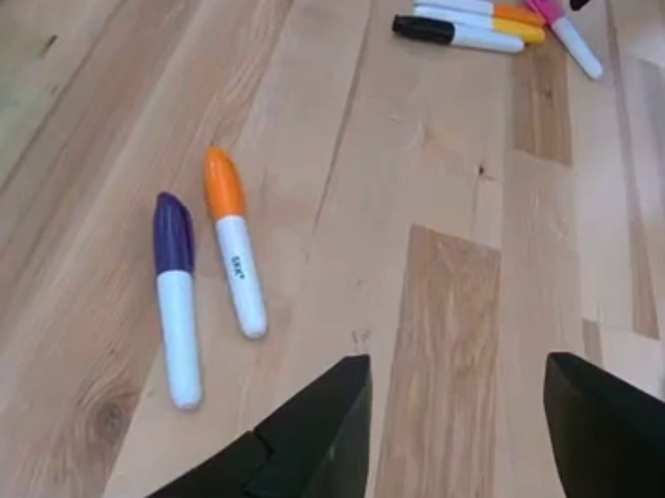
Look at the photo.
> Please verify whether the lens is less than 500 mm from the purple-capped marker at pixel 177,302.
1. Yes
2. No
1
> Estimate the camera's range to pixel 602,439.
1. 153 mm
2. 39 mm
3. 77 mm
3
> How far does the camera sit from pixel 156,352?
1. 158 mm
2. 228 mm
2
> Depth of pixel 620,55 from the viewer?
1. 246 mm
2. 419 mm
2
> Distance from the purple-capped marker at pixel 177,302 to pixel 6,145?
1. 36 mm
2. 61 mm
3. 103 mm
3
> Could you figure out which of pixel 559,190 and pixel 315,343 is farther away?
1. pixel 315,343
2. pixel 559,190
2
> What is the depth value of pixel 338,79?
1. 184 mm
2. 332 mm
2
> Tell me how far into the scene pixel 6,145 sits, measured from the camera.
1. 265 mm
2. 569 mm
1
